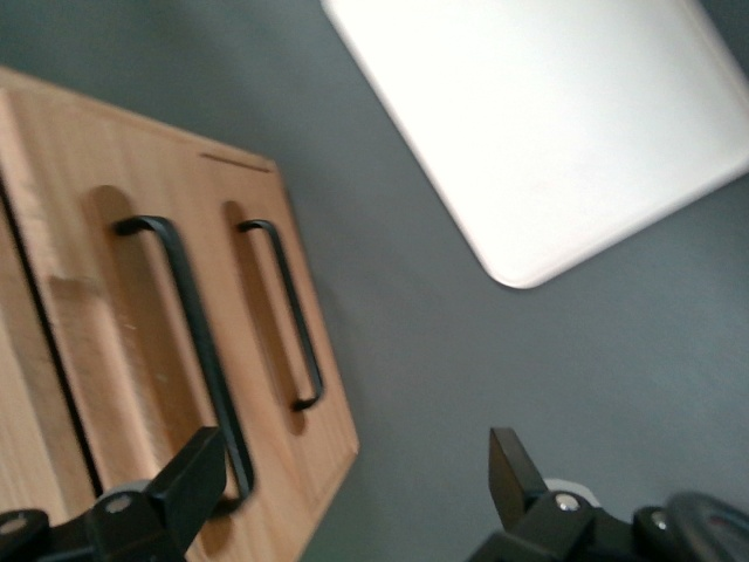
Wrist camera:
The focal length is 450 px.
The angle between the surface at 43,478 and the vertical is 62°.
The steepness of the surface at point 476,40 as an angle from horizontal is 1°.
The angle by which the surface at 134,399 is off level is 71°.
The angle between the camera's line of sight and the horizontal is 74°.
